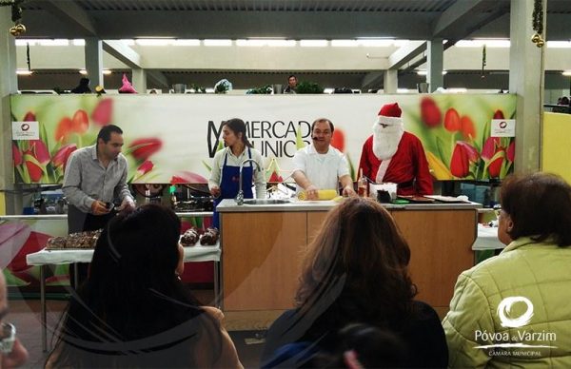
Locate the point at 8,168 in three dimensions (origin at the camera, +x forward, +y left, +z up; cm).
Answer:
(414, 233, 13)

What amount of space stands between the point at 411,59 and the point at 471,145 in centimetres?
462

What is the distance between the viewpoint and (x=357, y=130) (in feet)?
14.1

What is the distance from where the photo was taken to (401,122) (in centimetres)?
325

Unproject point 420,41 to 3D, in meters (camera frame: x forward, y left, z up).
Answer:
(7.23, -1.97, 2.10)

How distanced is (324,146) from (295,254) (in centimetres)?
92

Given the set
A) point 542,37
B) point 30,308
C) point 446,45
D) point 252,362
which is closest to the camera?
point 30,308

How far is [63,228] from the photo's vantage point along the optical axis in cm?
356

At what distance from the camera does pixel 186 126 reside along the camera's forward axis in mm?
4238

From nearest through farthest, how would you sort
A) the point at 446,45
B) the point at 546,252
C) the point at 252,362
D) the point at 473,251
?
the point at 546,252, the point at 252,362, the point at 473,251, the point at 446,45

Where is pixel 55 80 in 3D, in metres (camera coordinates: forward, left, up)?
(11.04, 5.14, 2.33)

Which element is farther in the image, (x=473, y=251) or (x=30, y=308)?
(x=473, y=251)

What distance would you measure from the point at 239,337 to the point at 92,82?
5322 millimetres

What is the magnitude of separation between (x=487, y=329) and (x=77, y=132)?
3884 mm

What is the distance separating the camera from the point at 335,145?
14.1 feet

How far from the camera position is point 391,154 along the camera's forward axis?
3.13m

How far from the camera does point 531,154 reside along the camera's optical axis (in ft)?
14.2

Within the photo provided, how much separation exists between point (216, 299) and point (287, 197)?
1005mm

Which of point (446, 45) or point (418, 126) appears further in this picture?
point (446, 45)

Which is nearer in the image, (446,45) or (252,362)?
(252,362)

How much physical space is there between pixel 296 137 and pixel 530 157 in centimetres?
206

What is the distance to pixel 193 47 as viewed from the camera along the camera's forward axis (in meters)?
8.66

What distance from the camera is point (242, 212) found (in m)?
2.57
